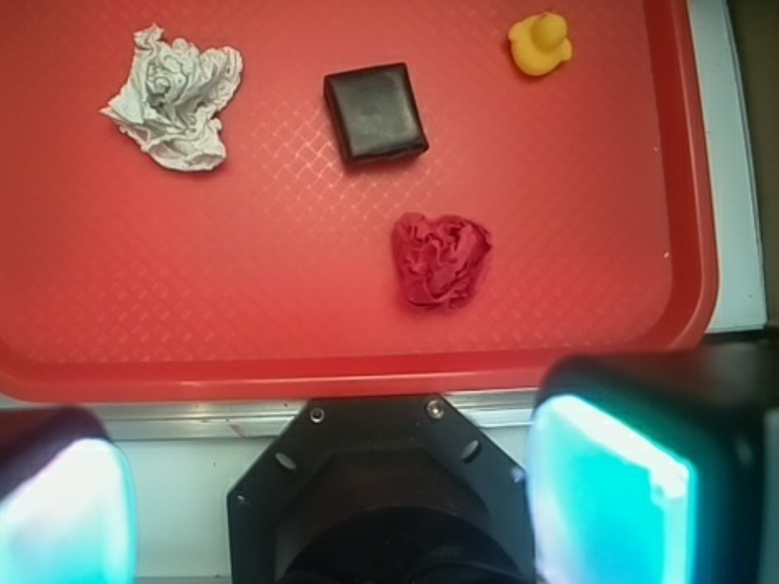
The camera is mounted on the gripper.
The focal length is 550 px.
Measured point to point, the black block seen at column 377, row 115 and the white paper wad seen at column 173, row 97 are 4 in apart.
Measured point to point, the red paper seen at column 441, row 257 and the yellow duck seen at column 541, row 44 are 5 in apart.
